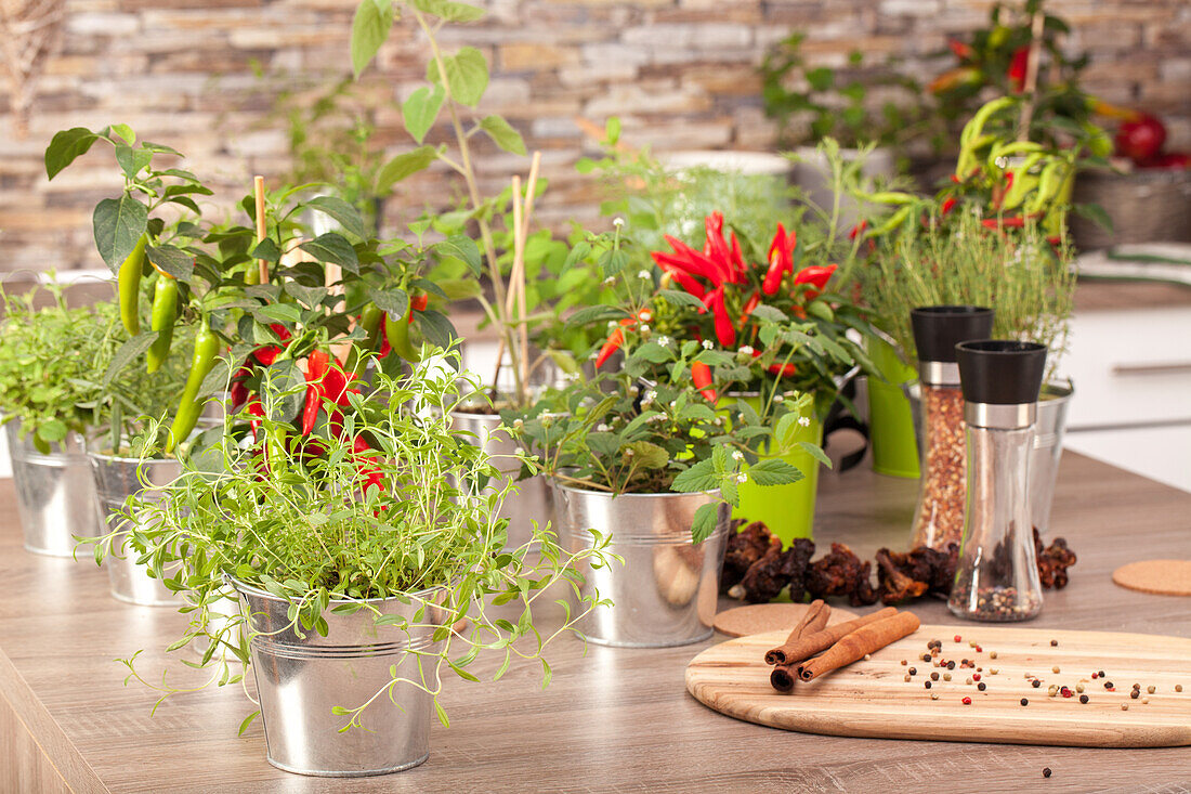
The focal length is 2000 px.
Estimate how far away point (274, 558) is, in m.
1.240
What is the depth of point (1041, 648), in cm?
141.6
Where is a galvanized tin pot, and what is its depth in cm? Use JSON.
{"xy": [342, 684], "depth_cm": 123.7}
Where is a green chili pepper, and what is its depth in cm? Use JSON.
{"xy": [192, 387], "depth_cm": 144.6}
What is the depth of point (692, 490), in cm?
138.6
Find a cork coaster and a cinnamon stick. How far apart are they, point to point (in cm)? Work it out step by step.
Cork coaster: at (770, 617), depth ≈ 149.8 cm
Cinnamon stick: at (824, 638), depth ≈ 138.2 cm
Difference across the image ≈ 2.8 cm
Depth difference = 149.8 - 138.2 = 11.6 cm
Distance = √(difference across the image² + depth difference²) = √(2.8² + 11.6²) = 11.9 cm
